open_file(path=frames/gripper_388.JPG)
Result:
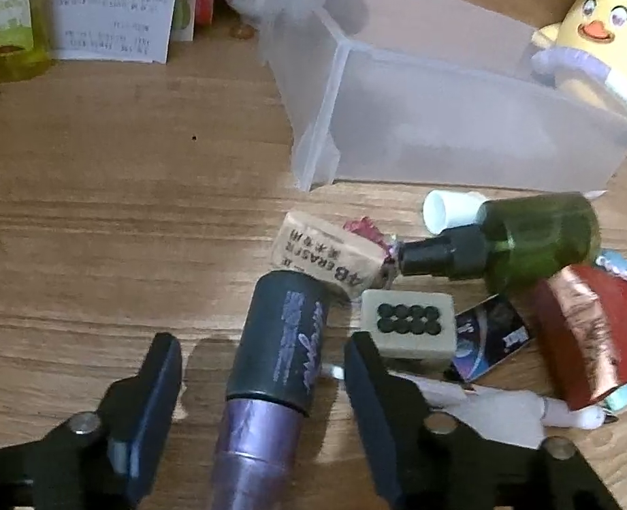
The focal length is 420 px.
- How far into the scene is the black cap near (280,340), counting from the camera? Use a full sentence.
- From the lens, the black cap near (280,340) is about 11.4 centimeters away.
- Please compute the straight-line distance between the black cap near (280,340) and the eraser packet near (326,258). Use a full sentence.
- As the crow flies, the black cap near (280,340) to the eraser packet near (326,258) is 5.0 centimeters.
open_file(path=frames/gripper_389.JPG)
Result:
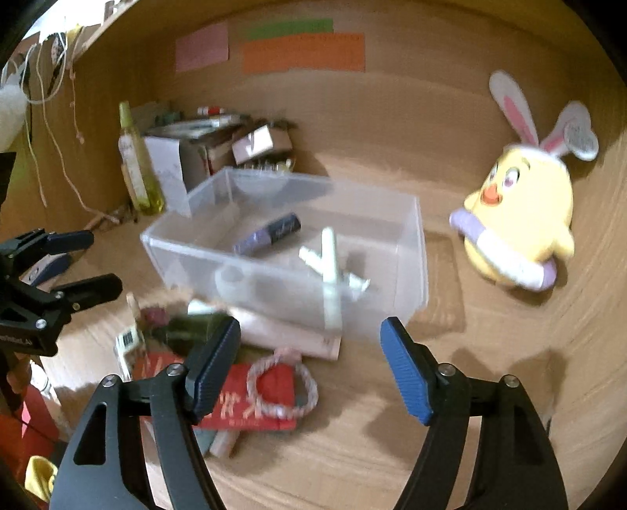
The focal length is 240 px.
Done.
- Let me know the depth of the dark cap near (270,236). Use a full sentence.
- The camera is separated from the dark cap near (270,236) by 28.0 centimeters.
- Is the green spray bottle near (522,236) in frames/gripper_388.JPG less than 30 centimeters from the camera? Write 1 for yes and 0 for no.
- 1
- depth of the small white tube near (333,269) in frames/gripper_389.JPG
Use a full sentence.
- The photo places the small white tube near (333,269) in frames/gripper_389.JPG at a depth of 23.3 centimeters.
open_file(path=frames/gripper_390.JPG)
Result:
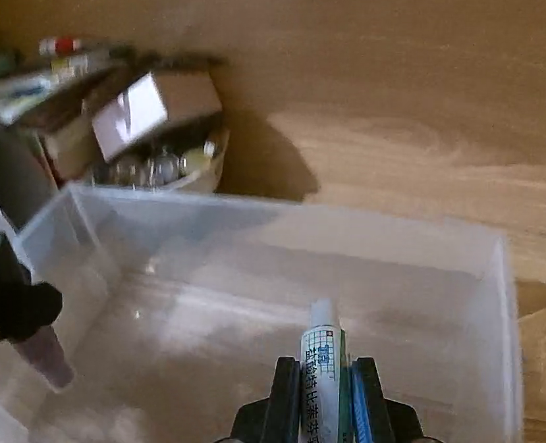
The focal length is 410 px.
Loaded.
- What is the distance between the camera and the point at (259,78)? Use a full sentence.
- The point at (259,78) lies at roughly 29.2 centimeters from the camera.
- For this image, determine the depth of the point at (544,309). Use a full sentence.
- The range from the camera to the point at (544,309) is 21.0 centimeters.
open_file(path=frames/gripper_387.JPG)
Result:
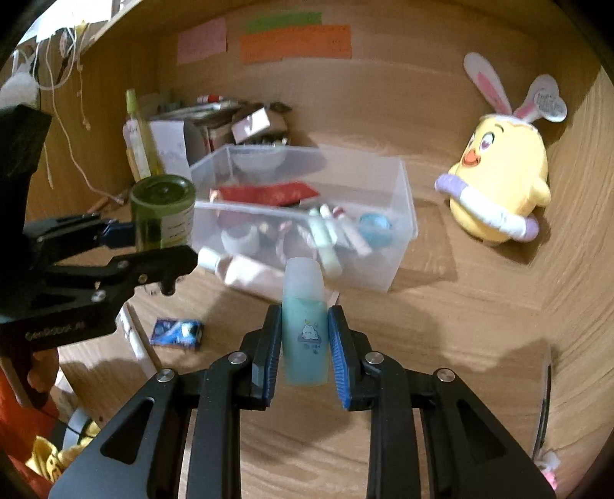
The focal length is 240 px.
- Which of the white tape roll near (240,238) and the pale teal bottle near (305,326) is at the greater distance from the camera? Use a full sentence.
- Of the white tape roll near (240,238) and the pale teal bottle near (305,326), the one sitting further away is the white tape roll.
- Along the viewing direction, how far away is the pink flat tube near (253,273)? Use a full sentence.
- Relative to the camera, the pink flat tube near (253,273) sits at a depth of 22.0 centimeters.
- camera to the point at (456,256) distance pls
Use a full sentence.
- The point at (456,256) appears at a camera distance of 24.2 centimeters.
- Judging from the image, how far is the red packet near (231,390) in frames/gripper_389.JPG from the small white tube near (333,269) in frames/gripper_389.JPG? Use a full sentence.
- The straight-line distance between the red packet near (231,390) in frames/gripper_389.JPG and the small white tube near (333,269) in frames/gripper_389.JPG is 14.3 centimeters.
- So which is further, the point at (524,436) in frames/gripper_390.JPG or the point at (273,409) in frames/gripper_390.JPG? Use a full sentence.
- For the point at (524,436) in frames/gripper_390.JPG versus the point at (273,409) in frames/gripper_390.JPG, the deeper object is the point at (524,436) in frames/gripper_390.JPG.
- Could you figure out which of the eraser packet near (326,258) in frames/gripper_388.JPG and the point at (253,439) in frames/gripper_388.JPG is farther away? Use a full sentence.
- Of the eraser packet near (326,258) in frames/gripper_388.JPG and the point at (253,439) in frames/gripper_388.JPG, the camera is farther from the eraser packet near (326,258) in frames/gripper_388.JPG.
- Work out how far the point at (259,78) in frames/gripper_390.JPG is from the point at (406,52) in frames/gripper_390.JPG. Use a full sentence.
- The vector from the point at (259,78) in frames/gripper_390.JPG to the point at (406,52) in frames/gripper_390.JPG has a length of 10.9 centimeters.
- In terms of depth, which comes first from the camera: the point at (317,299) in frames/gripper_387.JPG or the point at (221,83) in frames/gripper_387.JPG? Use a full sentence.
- Between the point at (317,299) in frames/gripper_387.JPG and the point at (221,83) in frames/gripper_387.JPG, the lens is nearest to the point at (317,299) in frames/gripper_387.JPG.
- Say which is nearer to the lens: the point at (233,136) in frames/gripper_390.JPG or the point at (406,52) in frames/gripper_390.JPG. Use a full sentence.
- Of the point at (233,136) in frames/gripper_390.JPG and the point at (406,52) in frames/gripper_390.JPG, the camera is closer to the point at (406,52) in frames/gripper_390.JPG.
